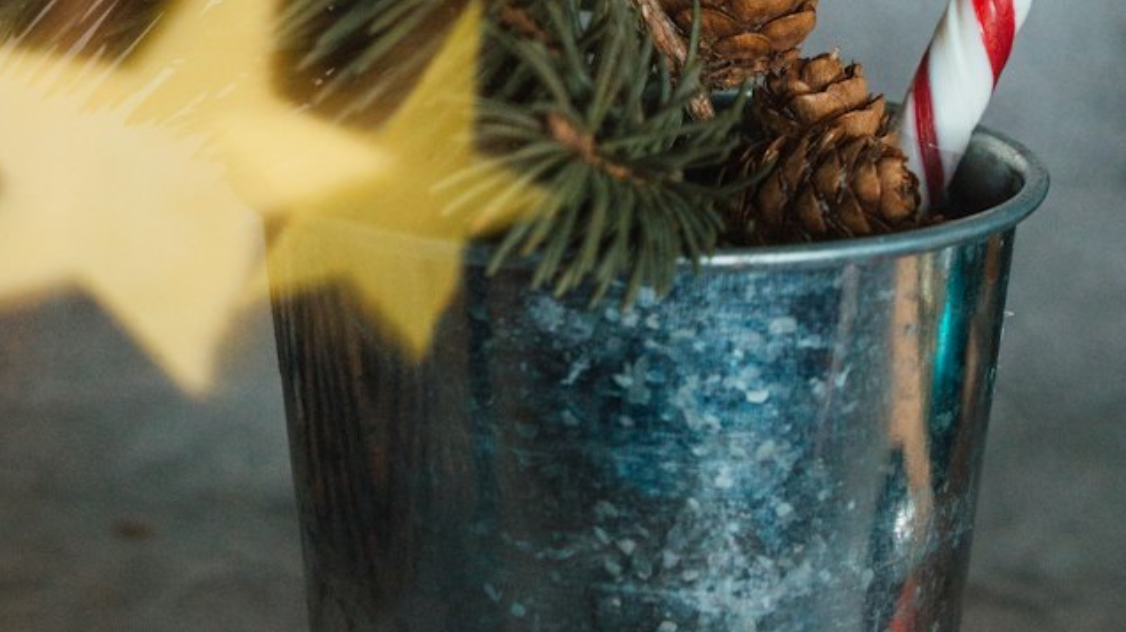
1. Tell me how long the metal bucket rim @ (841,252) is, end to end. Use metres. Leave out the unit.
0.105
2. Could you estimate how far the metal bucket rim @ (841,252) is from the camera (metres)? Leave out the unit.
0.564
